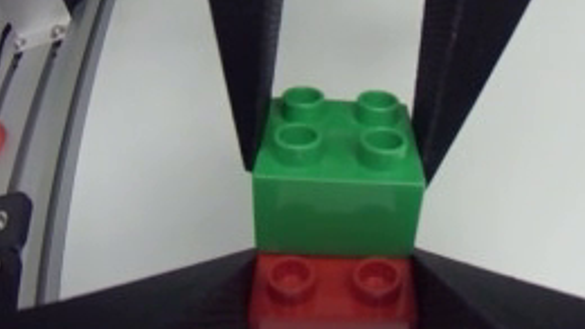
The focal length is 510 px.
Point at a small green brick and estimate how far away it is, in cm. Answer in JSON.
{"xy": [338, 181], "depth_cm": 9.7}
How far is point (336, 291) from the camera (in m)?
0.099
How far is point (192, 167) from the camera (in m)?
0.315
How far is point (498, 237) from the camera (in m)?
0.263
